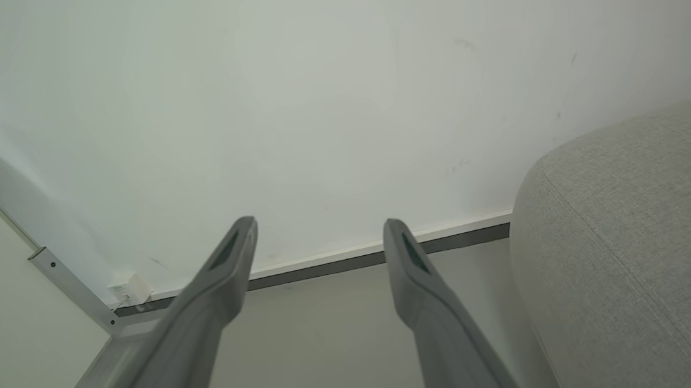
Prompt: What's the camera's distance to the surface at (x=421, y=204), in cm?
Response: 72cm.

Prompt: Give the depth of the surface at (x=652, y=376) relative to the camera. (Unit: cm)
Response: 20cm.

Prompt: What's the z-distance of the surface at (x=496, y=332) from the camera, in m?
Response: 0.57m.

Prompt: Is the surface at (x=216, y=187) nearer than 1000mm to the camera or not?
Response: Yes.

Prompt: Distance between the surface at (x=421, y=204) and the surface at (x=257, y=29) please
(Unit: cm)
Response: 47cm.

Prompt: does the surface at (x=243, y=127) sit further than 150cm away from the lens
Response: No.

